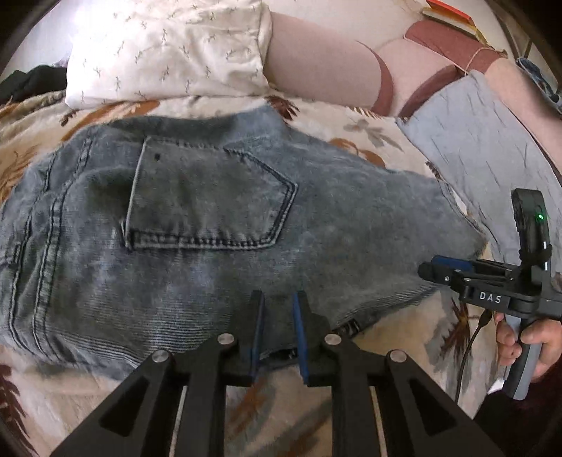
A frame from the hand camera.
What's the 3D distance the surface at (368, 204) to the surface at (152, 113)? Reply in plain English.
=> Estimated: 30.4 cm.
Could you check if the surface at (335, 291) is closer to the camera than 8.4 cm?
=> Nope
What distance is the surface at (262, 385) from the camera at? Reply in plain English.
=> I'd estimate 10.8 cm.
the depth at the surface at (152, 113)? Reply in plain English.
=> Estimated at 22.6 cm.
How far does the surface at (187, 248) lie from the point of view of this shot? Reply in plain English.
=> Maybe 12.2 cm.
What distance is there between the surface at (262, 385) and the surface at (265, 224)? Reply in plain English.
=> Roughly 10.7 cm.
